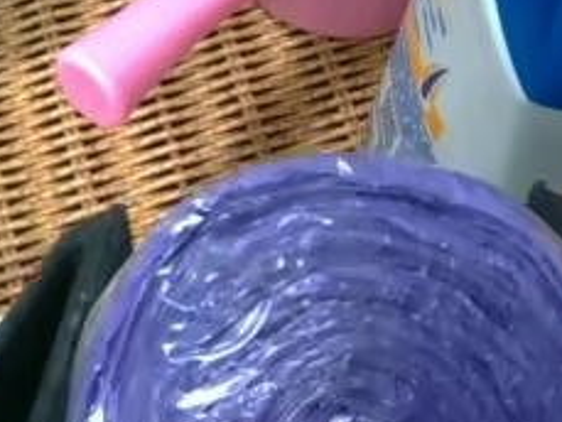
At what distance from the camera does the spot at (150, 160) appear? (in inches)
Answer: 10.2 inches.
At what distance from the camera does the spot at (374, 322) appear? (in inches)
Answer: 3.0 inches.
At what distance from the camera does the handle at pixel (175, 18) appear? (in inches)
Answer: 7.9 inches.
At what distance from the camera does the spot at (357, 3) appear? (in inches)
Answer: 9.7 inches.
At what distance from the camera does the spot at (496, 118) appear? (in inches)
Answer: 5.1 inches.
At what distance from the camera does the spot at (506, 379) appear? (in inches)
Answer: 3.0 inches.
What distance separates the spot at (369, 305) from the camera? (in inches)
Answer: 3.0 inches.
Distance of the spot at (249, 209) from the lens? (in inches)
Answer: 3.2 inches.
